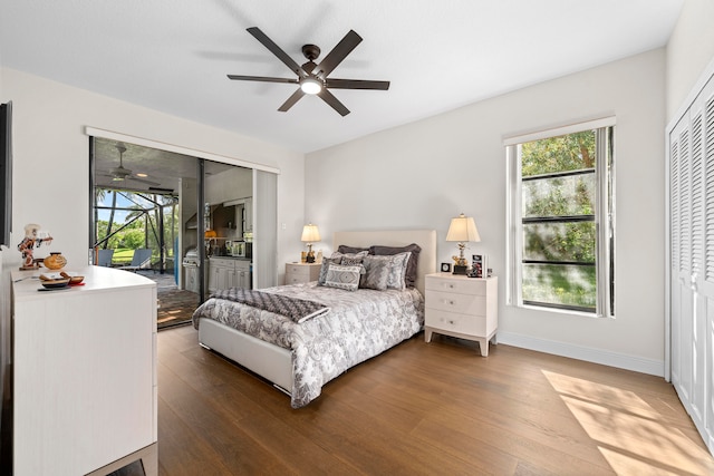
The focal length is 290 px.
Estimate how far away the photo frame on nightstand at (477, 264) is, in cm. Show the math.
Edges: (478, 254), (478, 278)
Actual size ≈ 24.9 cm
Size in the image = 278 - 254 = 24 px
Depth = focal length * actual size / size in the image = 290 * 24.9 / 24 = 300.9 cm
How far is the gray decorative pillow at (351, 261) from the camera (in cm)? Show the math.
Edges: (340, 260), (362, 262)
Actual size ≈ 27.2 cm
Size in the image = sqrt((362 - 340)^2 + (262 - 260)^2) = 22 px
Depth = focal length * actual size / size in the image = 290 * 27.2 / 22 = 358.5 cm
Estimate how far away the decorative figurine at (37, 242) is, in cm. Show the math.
Edges: (46, 232), (24, 269)
Actual size ≈ 31.5 cm
Size in the image = sqrt((46 - 24)^2 + (269 - 232)^2) = 43 px
Depth = focal length * actual size / size in the image = 290 * 31.5 / 43 = 212.4 cm
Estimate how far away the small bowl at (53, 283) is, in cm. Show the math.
Edges: (41, 283), (69, 281)
Actual size ≈ 11.9 cm
Size in the image = sqrt((69 - 41)^2 + (283 - 281)^2) = 28 px
Depth = focal length * actual size / size in the image = 290 * 11.9 / 28 = 123.2 cm
